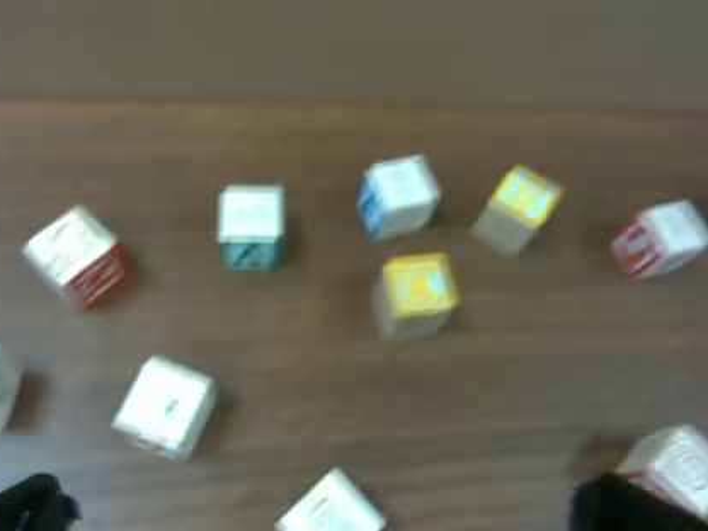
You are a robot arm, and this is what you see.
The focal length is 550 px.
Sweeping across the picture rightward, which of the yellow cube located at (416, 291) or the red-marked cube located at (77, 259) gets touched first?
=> the red-marked cube
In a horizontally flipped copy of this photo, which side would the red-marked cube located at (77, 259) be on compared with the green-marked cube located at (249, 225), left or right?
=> right
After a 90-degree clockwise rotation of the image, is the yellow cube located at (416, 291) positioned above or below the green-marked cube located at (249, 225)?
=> below
